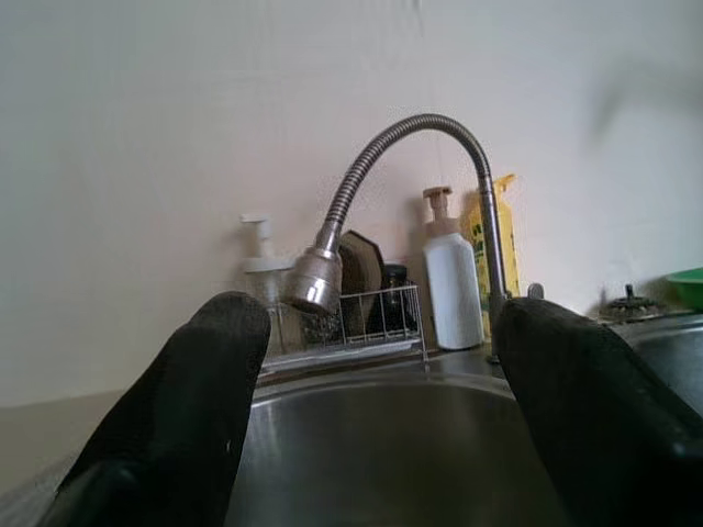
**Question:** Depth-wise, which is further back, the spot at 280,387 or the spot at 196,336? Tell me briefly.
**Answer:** Probably the spot at 280,387.

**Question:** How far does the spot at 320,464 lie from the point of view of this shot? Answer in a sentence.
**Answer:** It's roughly 45.2 cm from the lens.

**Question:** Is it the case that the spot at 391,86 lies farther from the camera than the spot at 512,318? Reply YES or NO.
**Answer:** YES

